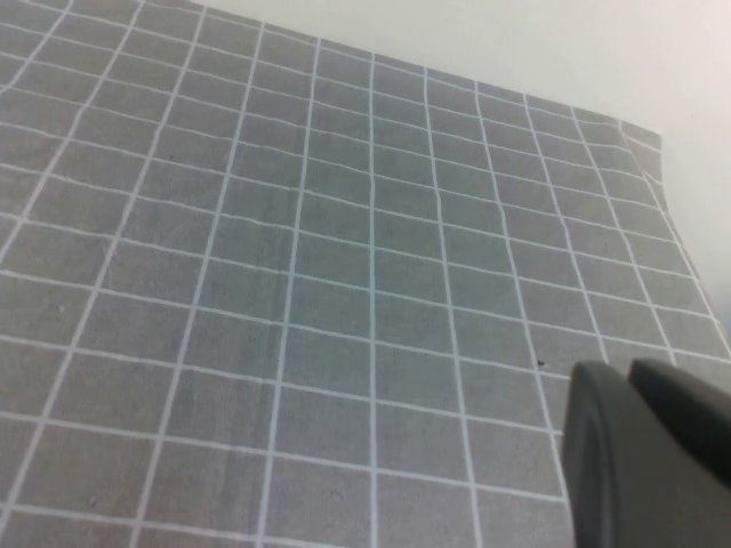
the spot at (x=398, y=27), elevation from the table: 1.1 in
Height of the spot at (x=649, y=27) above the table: 3.4 in
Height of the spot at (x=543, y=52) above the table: 1.6 in
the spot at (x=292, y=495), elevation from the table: 0.0 in
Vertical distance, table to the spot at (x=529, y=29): 2.2 in
